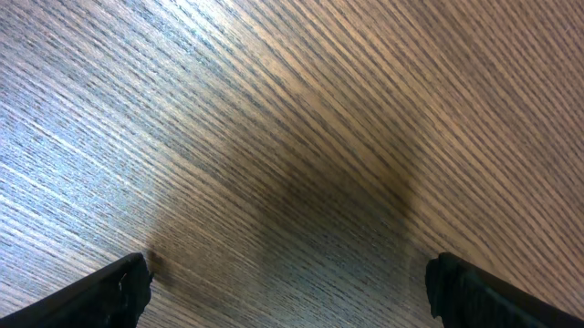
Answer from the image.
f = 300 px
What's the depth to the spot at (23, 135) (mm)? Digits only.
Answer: 89
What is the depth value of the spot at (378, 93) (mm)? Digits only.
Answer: 98
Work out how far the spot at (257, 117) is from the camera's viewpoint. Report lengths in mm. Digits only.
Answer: 95
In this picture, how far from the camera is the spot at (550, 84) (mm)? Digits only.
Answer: 103
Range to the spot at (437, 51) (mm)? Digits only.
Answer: 97
